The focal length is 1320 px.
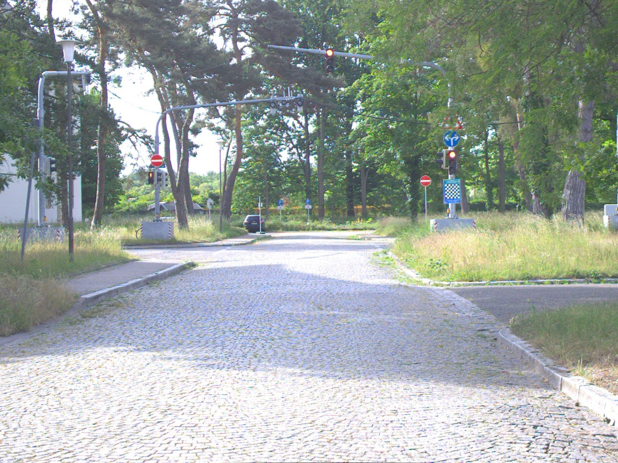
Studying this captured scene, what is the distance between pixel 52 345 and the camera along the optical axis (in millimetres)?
16106

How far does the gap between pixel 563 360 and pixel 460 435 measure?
4101mm

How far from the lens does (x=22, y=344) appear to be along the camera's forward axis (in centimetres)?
1662

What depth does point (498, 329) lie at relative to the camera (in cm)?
1723

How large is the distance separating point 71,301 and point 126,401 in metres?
10.0

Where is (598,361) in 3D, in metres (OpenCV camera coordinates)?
(2.62, 1.17, 11.95)

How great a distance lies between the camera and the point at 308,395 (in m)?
10.8

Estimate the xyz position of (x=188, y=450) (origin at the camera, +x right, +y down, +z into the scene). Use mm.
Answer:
(-765, 1382, 8427)

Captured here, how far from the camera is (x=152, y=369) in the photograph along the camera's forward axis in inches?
504

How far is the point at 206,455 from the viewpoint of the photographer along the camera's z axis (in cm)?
826

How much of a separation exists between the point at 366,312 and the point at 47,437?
10.6 m

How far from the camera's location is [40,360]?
14304 millimetres

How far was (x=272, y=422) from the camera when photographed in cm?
941

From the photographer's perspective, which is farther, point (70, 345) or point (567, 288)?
point (567, 288)

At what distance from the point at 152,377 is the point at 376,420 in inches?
128

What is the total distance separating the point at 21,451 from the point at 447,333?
871cm

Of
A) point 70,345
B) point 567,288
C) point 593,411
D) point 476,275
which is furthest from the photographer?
point 476,275

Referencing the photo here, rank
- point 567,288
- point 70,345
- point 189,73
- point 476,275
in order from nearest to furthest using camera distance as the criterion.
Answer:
1. point 70,345
2. point 567,288
3. point 476,275
4. point 189,73

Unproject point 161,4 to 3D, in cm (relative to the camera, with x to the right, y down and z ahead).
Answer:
(-784, -1199, 7045)

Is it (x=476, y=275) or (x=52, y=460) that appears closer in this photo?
(x=52, y=460)

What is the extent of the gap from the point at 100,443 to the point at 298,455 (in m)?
1.41

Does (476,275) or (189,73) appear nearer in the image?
(476,275)

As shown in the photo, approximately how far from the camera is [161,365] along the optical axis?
13.2m
